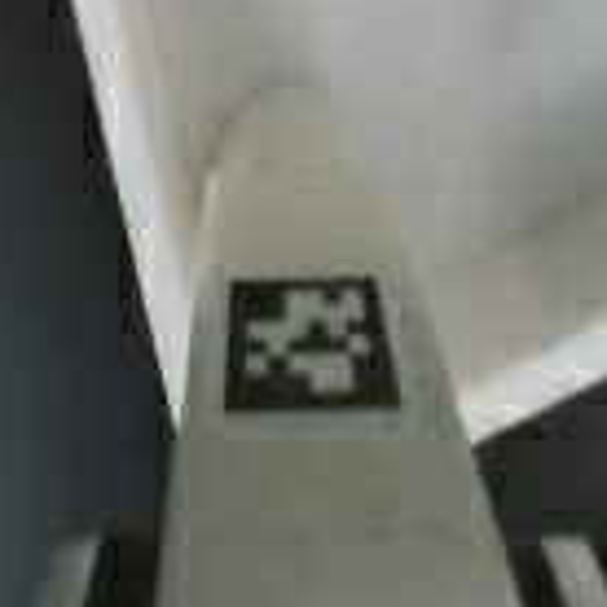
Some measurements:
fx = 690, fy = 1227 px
Question: What's the camera depth reading for the spot at (437, 24) (inches)? Digits only.
Answer: 5.5

Question: depth of the spot at (569, 191)
Answer in inches. Digits only.
Answer: 6.0

Question: Please tell me the depth of the spot at (486, 415) as seen from the camera. Answer in inches. Digits only.
Answer: 5.2

Question: What's the depth to the spot at (217, 19) (inches)? Digits only.
Answer: 5.3

Question: Give me the range from the camera to the spot at (186, 59). Answer in inches. Digits only.
Answer: 5.4

Question: The spot at (178, 345) is how far from the camera (inches)? Digits only.
Answer: 4.9

